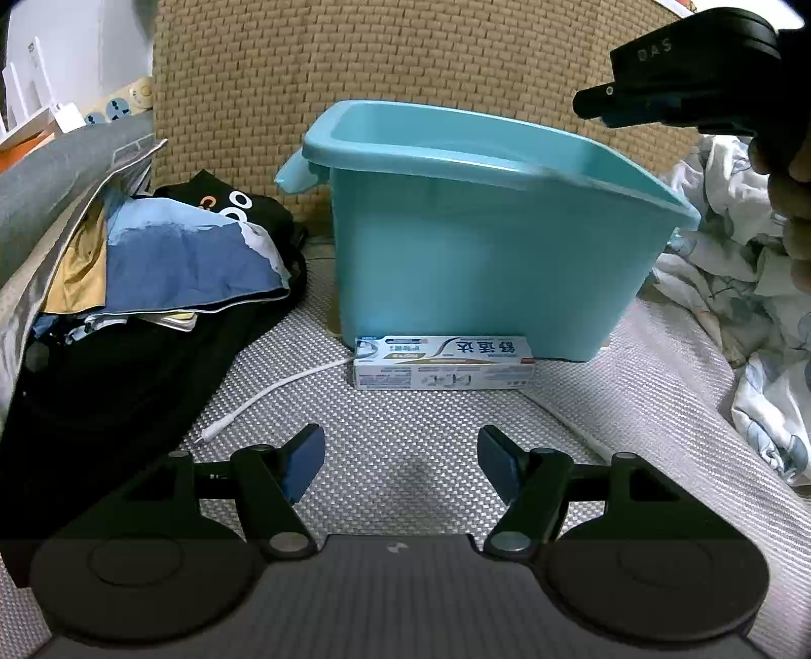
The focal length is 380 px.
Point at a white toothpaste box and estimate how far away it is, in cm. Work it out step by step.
Position in the image: (445, 361)
Edges: (352, 362), (532, 362)
Apparent size = 532 - 352 = 180 px
True size ~ 12.0 cm
Depth = focal length * true size / apparent size = 380 * 12.0 / 180 = 25.3 cm
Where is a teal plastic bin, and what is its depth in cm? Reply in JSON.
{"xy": [487, 244], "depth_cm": 21.1}
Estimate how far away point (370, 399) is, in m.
0.248
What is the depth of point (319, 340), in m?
0.287
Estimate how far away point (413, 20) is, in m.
0.307
